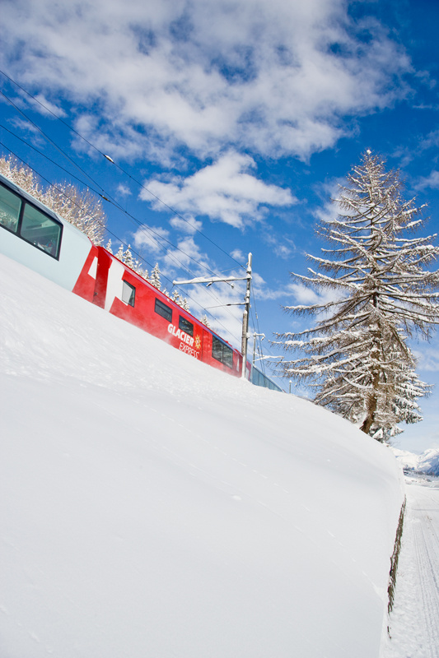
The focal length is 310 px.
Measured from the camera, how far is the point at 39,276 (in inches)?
228

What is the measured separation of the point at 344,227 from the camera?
11680 mm

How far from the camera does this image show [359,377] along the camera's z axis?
9.70 meters

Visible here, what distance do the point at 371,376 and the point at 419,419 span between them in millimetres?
9033

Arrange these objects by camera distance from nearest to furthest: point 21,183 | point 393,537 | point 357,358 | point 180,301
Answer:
point 393,537 → point 357,358 → point 21,183 → point 180,301

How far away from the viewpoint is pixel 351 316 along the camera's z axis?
33.0 ft

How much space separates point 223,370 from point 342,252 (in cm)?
744

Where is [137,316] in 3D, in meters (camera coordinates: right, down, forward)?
(-2.64, -0.41, 10.09)

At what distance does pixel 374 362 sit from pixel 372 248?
4.07m

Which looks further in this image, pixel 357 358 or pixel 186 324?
pixel 186 324

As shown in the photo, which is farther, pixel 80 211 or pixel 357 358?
pixel 80 211

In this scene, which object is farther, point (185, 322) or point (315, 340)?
point (185, 322)

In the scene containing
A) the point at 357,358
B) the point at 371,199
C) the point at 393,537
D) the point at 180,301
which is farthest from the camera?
the point at 180,301

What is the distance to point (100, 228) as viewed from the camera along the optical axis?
78.9ft

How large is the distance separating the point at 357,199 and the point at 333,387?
7.44m

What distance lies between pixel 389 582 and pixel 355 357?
8.25 m

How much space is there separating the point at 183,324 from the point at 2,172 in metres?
18.9

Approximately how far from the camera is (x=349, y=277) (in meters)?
11.1

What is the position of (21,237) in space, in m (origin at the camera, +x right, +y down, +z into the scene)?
(-4.59, -2.12, 7.27)

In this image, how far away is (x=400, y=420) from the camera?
48.2 ft

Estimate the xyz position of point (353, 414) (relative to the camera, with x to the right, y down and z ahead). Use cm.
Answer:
(516, 328, 1209)

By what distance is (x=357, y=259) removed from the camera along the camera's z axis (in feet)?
37.7

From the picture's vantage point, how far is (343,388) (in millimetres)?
10320
